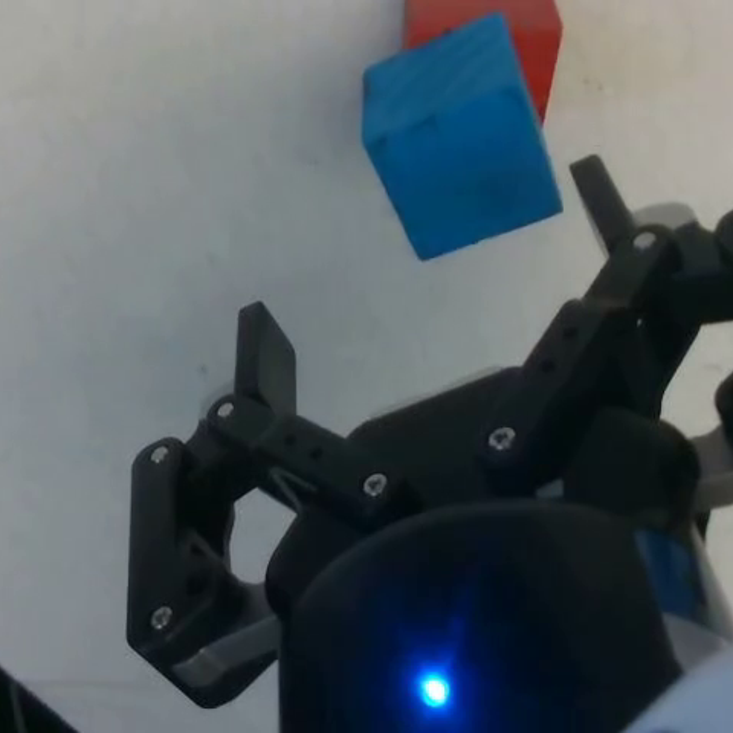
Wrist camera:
(1) How much jaw opening does the blue cube at (463, 133) require? Answer in a sentence.
Solution: The blue cube at (463, 133) has a width of 4.8 cm.
(2) How much distance separates the camera from the blue cube at (463, 133)? Answer in a sentence.
Solution: The camera is separated from the blue cube at (463, 133) by 27.2 cm.
(3) Tell me how far it is between the red cube at (533, 45) and the blue cube at (463, 133). Answer in a sentence.
Solution: The 3D distance between the red cube at (533, 45) and the blue cube at (463, 133) comes to 5.9 cm.
(4) How far away does the red cube at (533, 45) sit from the point where this was shot? Answer in a sentence.
Solution: The camera depth at the red cube at (533, 45) is 30.7 cm.
